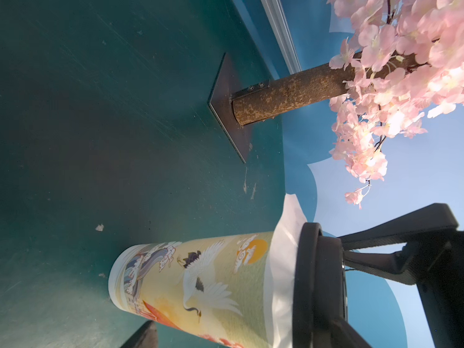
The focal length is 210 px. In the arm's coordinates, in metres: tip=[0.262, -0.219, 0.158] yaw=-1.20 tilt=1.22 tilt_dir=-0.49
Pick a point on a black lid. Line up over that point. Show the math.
Black lid: at (309, 291)
Going straight down, the gripper lands at: (69, 285)
Error right in the picture ≈ 0.018 m
Error up in the picture ≈ 0.007 m (measured in the arm's xy plane; from this camera angle, the point appears below the landing spot)
Picture right, in the arm's axes = (cos(yaw), sin(yaw)) = (cos(-1.20), sin(-1.20)) = (0.362, -0.932)
Picture up, in the arm's axes = (-sin(yaw), cos(yaw)) = (0.932, 0.362)
Move = error right × picture right + error up × picture up = 0.018 × (0.362, -0.932) + 0.007 × (0.932, 0.362) = (0.013, -0.014) m
Goal = tip + move = (0.262, -0.219) + (0.013, -0.014) = (0.275, -0.233) m
Distance to move = √(0.013² + (-0.014)²) = 0.019 m
Lined up already (within 0.02 m)? 0.019 < 0.02, so yes
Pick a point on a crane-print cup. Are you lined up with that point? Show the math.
Crane-print cup: at (205, 285)
Going straight down, the gripper lands at: (69, 285)
Error right in the picture ≈ 0.021 m
Error up in the picture ≈ 0.005 m
Picture right, in the arm's axes = (cos(yaw), sin(yaw)) = (cos(-1.20), sin(-1.20)) = (0.362, -0.932)
Picture up, in the arm's axes = (-sin(yaw), cos(yaw)) = (0.932, 0.362)
Move = error right × picture right + error up × picture up = 0.021 × (0.362, -0.932) + 0.005 × (0.932, 0.362) = (0.012, -0.018) m
Goal = tip + move = (0.262, -0.219) + (0.012, -0.018) = (0.274, -0.237) m
Distance to move = √(0.012² + (-0.018)²) = 0.022 m
Lined up (within 0.02 m)? 0.022 ≥ 0.02, so no
